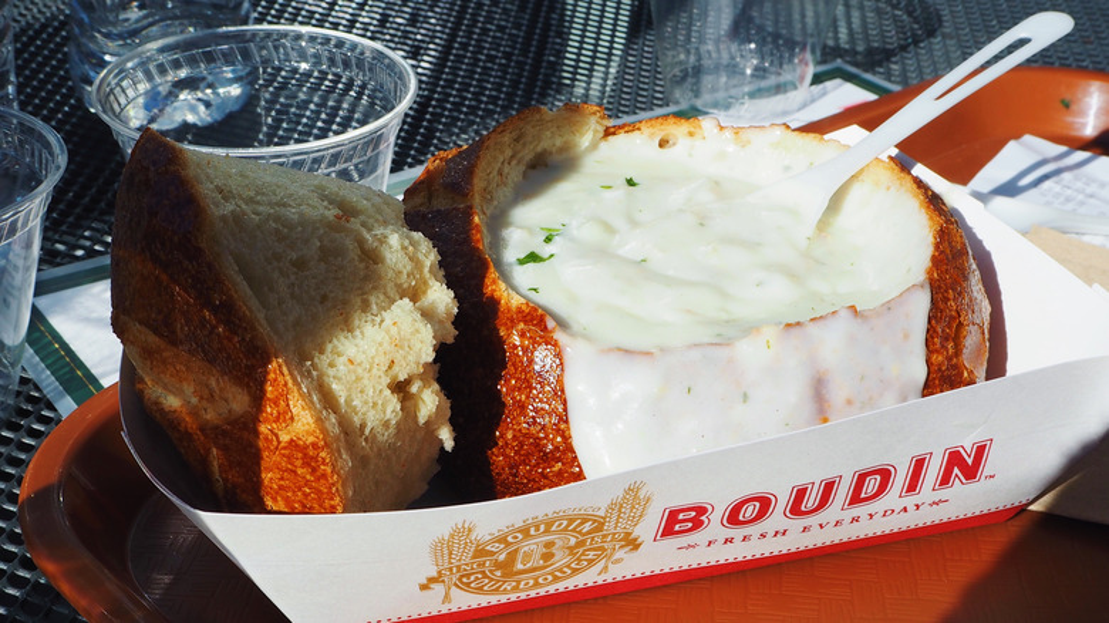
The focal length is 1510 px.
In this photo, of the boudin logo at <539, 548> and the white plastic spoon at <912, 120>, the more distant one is the white plastic spoon.
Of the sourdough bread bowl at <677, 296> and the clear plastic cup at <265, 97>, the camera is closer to the sourdough bread bowl.
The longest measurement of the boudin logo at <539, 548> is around 5 cm.
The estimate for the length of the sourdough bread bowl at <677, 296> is 13 cm.
